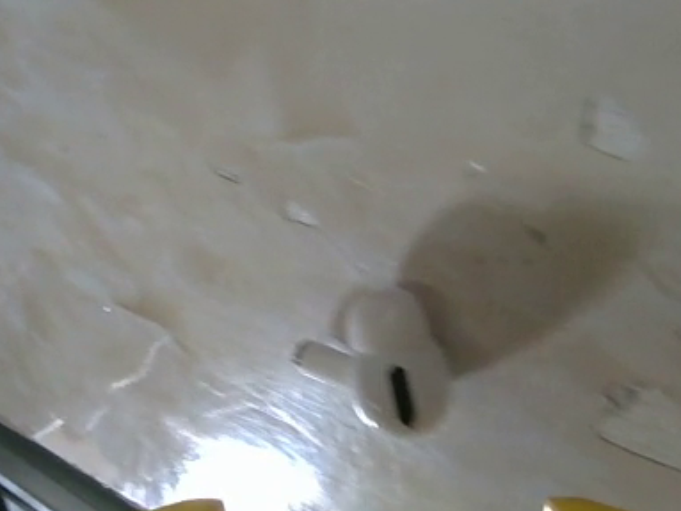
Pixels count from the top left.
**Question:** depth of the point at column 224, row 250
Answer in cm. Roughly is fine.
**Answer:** About 13 cm

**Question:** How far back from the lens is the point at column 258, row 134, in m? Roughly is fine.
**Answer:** About 0.12 m

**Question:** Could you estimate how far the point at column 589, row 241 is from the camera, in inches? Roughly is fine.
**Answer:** About 3 in

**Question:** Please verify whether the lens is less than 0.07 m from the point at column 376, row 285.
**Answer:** No

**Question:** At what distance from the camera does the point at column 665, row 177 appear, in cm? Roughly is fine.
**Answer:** About 8 cm

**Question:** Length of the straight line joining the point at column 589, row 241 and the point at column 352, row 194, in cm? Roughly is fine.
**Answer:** About 4 cm

